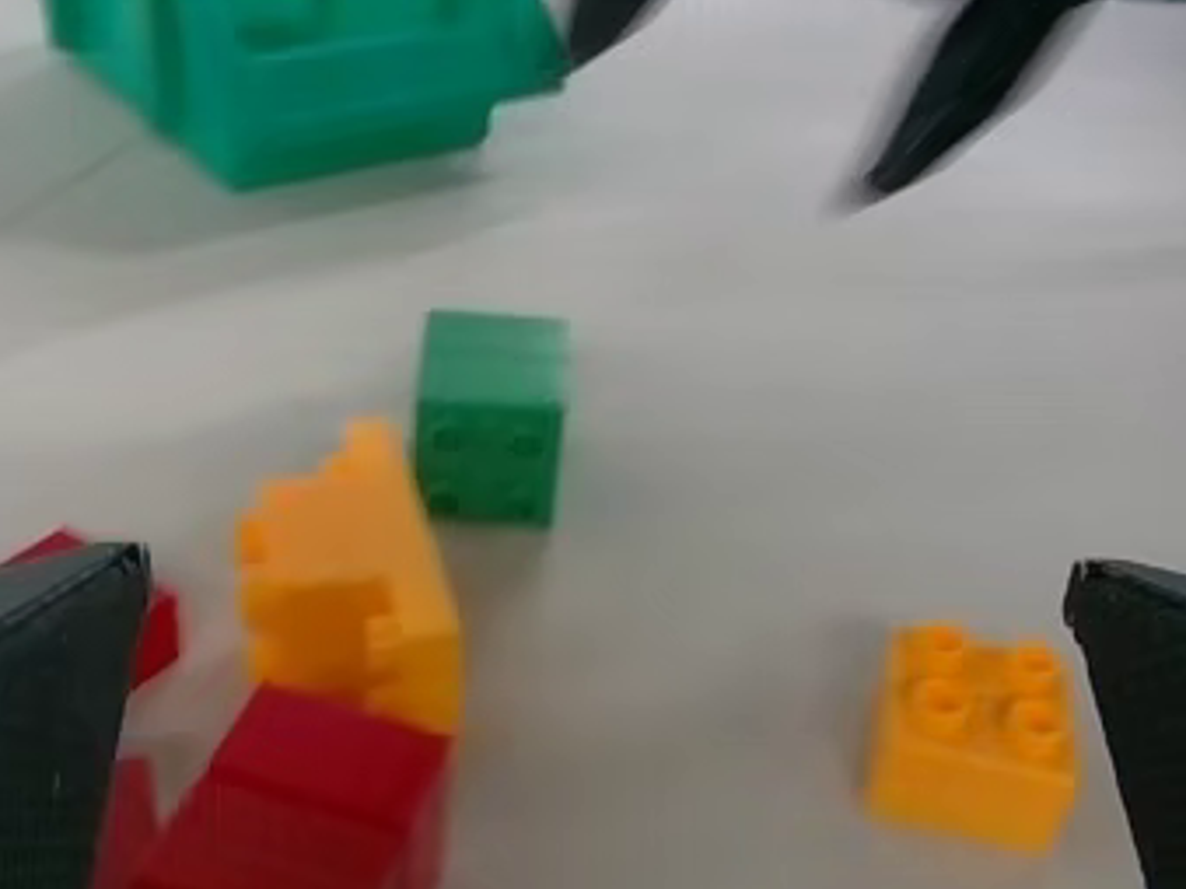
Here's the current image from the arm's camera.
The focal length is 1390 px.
In reality, the yellow-orange brick @ (977, 761) is 3 cm wide.
Side to side, the width of the green block @ (495, 369) is about 3 cm.
The yellow-orange brick @ (977, 761) and the green block @ (495, 369) are 13 cm apart.
